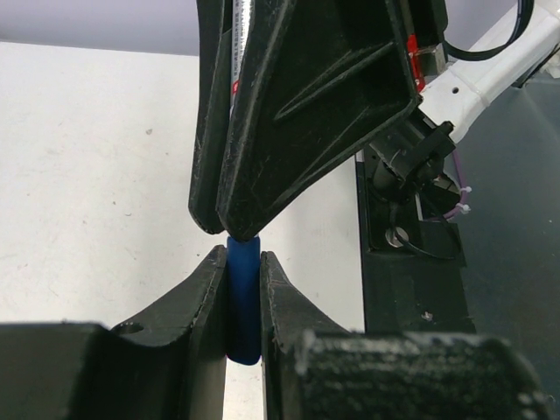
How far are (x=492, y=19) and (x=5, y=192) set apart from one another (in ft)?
2.691

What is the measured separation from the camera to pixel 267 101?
10.8 centimetres

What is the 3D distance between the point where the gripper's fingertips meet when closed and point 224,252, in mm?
12

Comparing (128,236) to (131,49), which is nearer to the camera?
(128,236)

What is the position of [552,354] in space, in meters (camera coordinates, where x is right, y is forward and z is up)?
(0.322, 0.459, -0.171)

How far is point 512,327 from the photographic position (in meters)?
0.471

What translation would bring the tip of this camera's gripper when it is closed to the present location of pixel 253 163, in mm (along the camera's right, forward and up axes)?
(6, -41, 32)

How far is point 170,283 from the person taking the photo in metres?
0.461

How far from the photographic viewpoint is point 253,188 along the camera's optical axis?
0.109 meters

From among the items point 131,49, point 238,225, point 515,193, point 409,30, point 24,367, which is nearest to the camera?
point 24,367

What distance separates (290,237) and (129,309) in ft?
0.726

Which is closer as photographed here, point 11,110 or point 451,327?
point 451,327

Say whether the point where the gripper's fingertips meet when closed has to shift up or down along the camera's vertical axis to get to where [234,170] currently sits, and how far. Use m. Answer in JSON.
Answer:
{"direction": "up", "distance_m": 0.030}

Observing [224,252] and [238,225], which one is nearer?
[238,225]

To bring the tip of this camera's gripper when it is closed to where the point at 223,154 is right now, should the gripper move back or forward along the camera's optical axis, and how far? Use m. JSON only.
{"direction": "back", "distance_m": 0.028}

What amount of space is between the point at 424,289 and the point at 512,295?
114 mm

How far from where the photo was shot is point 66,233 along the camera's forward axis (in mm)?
481

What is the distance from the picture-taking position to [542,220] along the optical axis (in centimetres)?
55.5

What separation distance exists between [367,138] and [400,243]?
0.406m

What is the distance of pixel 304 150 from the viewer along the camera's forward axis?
0.121 meters

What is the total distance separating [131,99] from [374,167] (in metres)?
0.401

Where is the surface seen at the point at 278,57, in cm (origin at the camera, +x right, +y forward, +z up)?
(-0.1, 10.8, 4.3)

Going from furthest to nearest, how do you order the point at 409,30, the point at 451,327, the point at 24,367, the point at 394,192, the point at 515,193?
1. the point at 515,193
2. the point at 394,192
3. the point at 451,327
4. the point at 409,30
5. the point at 24,367

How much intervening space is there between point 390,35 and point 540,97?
2.359ft

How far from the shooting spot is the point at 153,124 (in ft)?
1.912

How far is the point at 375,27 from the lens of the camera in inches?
4.83

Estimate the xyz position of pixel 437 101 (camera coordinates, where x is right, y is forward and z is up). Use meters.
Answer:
(0.169, 0.418, 0.118)
